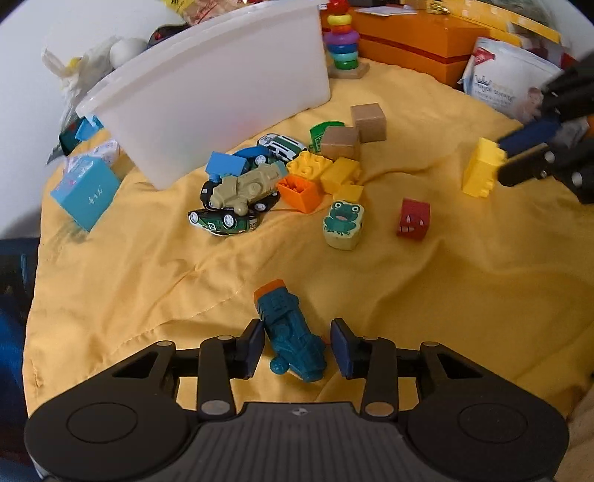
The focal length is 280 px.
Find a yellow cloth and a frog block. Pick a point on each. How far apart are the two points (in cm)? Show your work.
Yellow cloth: at (122, 281), depth: about 21.2 cm
Frog block: at (340, 224), depth: about 18.6 cm
Gap in the image plane: about 19.0 cm
Depth gap = 21.2 - 18.6 = 2.6 cm
Distance = sqrt(gap in the image plane^2 + depth gap^2) = sqrt(19.0^2 + 2.6^2) = 19.2 cm
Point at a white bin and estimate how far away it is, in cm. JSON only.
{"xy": [223, 84], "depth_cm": 22.1}
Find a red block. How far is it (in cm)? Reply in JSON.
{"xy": [414, 218], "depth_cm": 17.2}
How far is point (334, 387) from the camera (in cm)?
14.3
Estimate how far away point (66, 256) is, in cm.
25.4
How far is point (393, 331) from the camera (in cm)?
15.4
